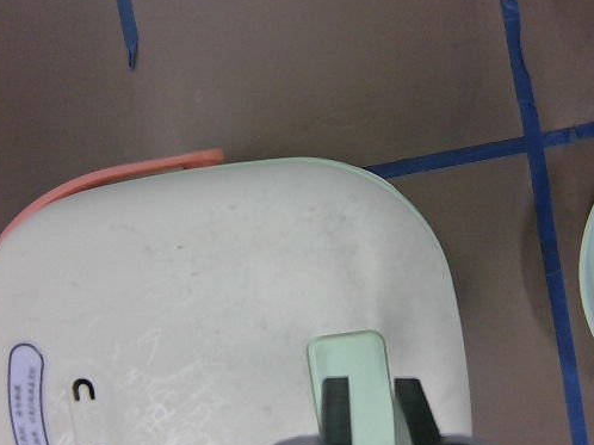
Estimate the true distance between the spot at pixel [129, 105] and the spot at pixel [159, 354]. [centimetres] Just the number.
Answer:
23
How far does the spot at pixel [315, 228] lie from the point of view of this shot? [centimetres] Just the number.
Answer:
18
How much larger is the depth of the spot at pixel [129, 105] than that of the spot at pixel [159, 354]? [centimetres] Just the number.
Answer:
19
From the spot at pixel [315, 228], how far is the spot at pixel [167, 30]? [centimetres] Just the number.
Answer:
25
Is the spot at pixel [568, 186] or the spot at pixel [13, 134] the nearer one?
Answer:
spot at pixel [568, 186]
